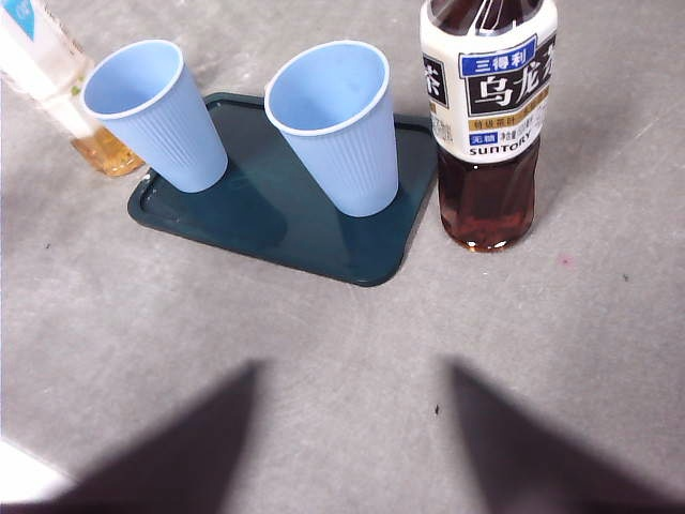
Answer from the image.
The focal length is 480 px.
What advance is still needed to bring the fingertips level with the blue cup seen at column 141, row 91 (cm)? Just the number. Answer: 32.3
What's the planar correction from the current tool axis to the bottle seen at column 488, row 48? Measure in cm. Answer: right 5.8 and up 8.0
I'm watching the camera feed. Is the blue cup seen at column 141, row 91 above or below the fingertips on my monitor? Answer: above
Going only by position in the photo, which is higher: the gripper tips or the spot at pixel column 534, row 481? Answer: the gripper tips
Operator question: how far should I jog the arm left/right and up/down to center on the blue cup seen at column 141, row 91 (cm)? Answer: left 17.5 and up 5.3
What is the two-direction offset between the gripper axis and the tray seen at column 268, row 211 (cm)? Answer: left 7.1 and down 4.2
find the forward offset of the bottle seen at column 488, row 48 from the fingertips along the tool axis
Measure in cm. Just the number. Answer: 12.1
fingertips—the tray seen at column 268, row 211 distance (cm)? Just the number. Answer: 30.4
